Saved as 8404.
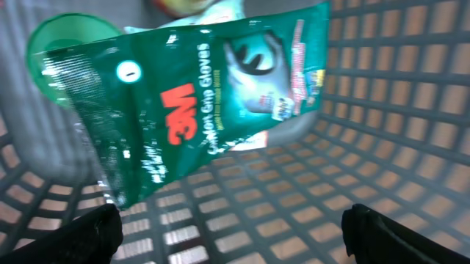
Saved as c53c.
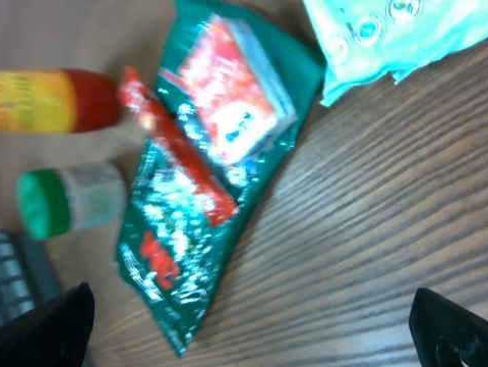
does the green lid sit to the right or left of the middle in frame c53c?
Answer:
left
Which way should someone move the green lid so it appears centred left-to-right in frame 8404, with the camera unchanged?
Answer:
right
